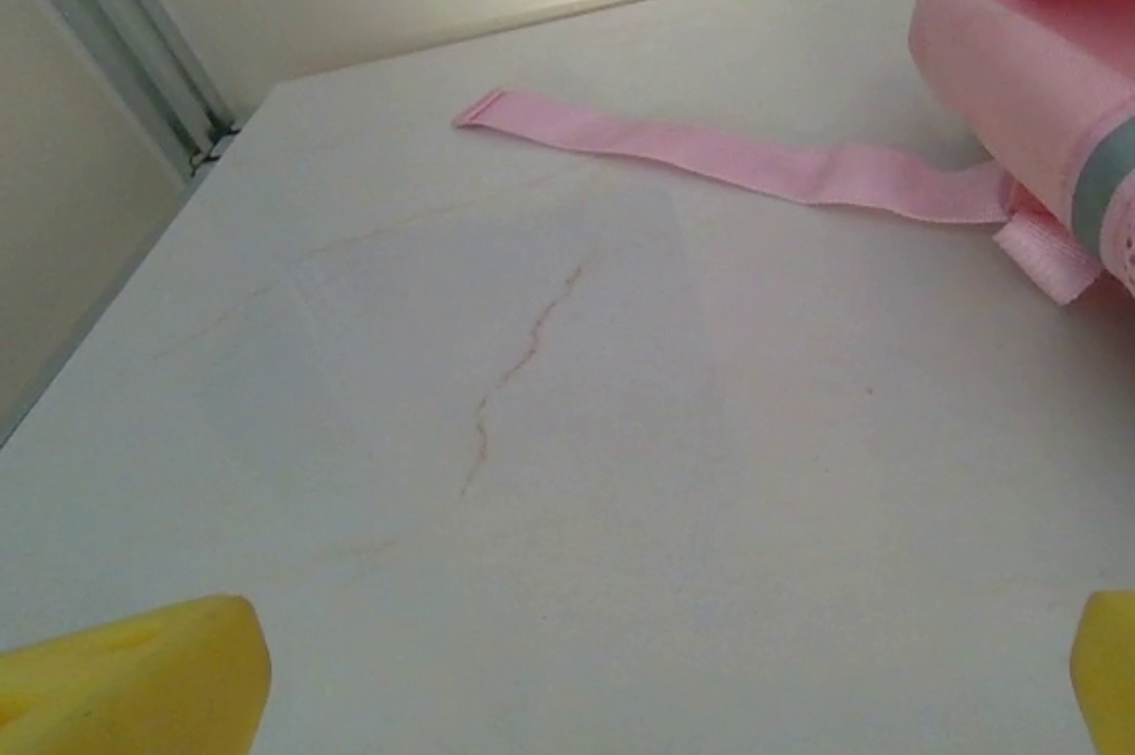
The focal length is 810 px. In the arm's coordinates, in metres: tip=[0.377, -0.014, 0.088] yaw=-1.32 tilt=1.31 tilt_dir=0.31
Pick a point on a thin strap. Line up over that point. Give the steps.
Thin strap: pixel (756, 162)
Spot straight below the gripper: below the image
Gap right in the image ≈ 0.019 m
Gap up in the image ≈ 0.221 m
Image right, in the arm's axes = (cos(yaw), sin(yaw)) = (cos(-1.32), sin(-1.32)) = (0.248, -0.969)
Image up, in the arm's axes = (-sin(yaw), cos(yaw)) = (0.969, 0.248)
Move = gap right × image right + gap up × image up = 0.019 × (0.248, -0.969) + 0.221 × (0.969, 0.248) = (0.219, 0.036) m
New position = tip + move = (0.377, -0.014) + (0.219, 0.036) = (0.596, 0.022) m
Distance to move = √(0.219² + 0.036²) = 0.222 m
Lined up before the move (within 0.02 m)? 0.222 ≥ 0.02, so no
